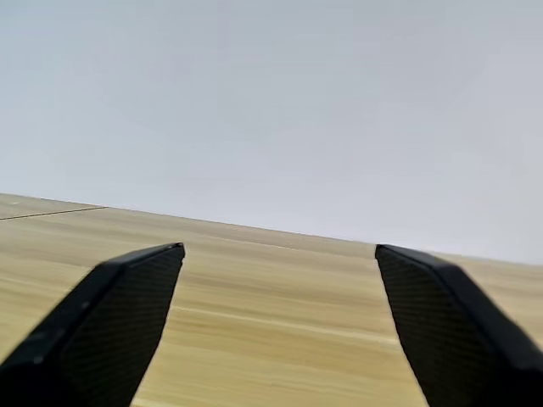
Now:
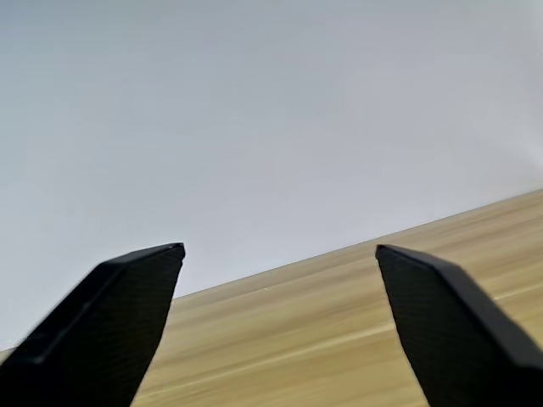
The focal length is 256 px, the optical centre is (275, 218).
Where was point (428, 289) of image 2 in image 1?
on the gripper
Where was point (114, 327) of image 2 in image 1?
on the gripper
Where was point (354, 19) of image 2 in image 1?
out of view
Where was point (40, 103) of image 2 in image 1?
out of view
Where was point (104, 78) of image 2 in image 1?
out of view
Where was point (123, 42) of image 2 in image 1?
out of view
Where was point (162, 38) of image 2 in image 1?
out of view
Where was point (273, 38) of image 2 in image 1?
out of view
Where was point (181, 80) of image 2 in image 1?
out of view
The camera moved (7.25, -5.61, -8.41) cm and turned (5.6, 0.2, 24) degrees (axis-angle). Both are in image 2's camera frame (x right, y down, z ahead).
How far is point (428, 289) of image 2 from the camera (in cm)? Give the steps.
Match in image 1: it moves with the camera, so can't triangulate
Estimated depth ≈ 6.6 cm
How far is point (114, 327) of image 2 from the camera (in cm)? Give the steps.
Match in image 1: it moves with the camera, so can't triangulate
Estimated depth ≈ 6.0 cm
